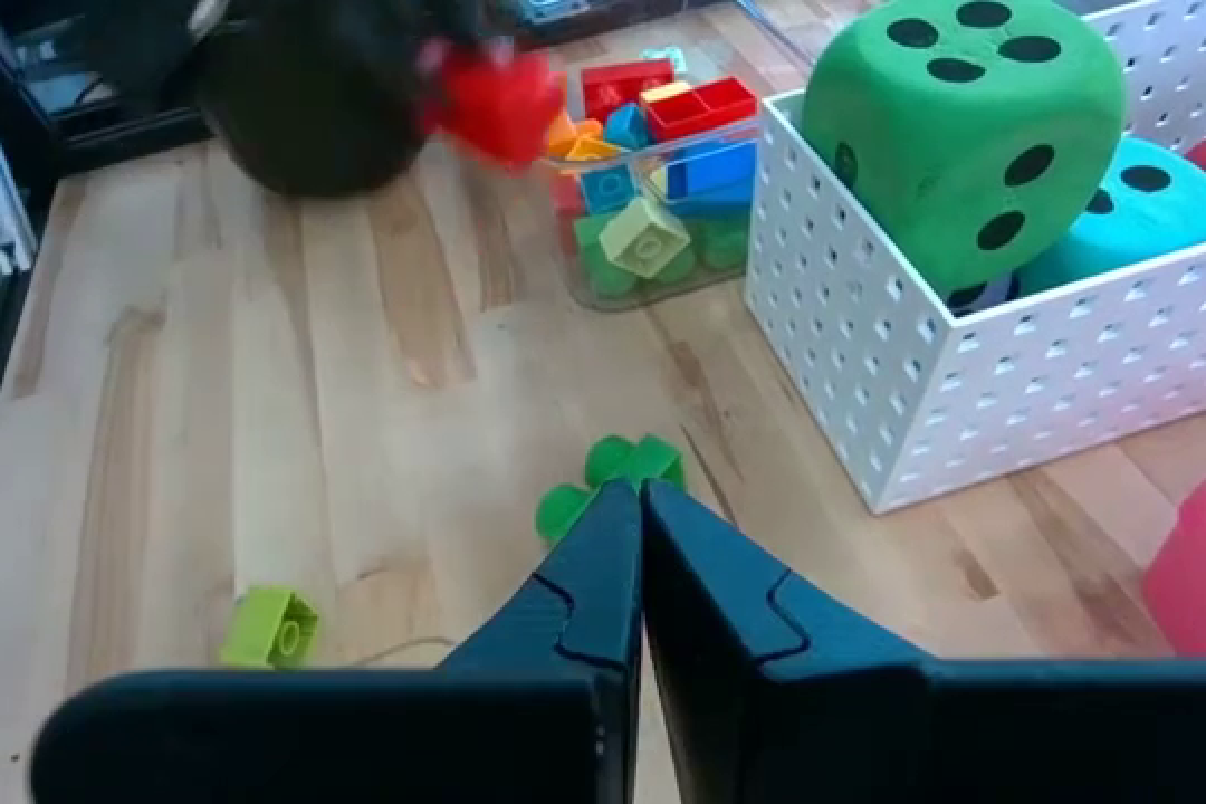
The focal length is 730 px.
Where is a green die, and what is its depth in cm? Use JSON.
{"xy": [965, 101], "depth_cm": 22.0}
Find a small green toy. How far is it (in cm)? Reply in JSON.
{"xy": [275, 617], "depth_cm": 28.6}
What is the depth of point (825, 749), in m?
0.045
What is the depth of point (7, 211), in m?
0.493
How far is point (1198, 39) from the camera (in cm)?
34.1
